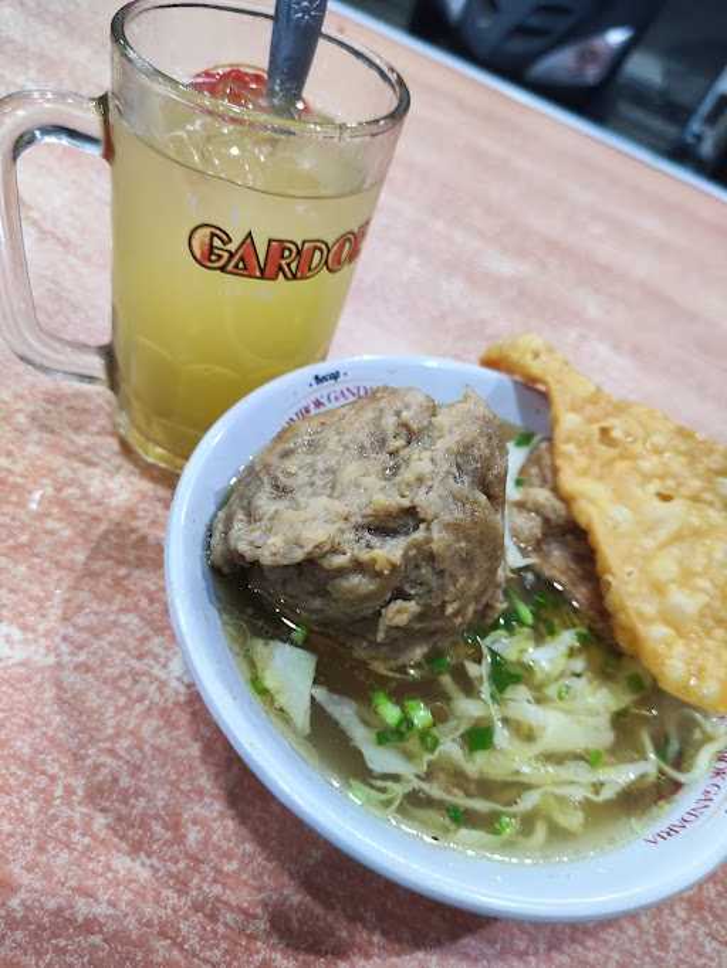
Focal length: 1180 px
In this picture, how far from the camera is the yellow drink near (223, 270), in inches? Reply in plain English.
Seen from the camera, the yellow drink near (223, 270) lies at a depth of 13.8 inches.
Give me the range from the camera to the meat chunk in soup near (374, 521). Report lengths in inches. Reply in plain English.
The scene depth at the meat chunk in soup near (374, 521) is 12.3 inches.
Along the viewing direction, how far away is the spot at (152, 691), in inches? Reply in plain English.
Measured from the camera, the spot at (152, 691) is 13.4 inches away.
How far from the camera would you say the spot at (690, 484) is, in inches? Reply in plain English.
From where the picture was taken, the spot at (690, 484) is about 15.7 inches away.
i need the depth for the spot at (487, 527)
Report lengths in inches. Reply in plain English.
The depth of the spot at (487, 527) is 13.1 inches.
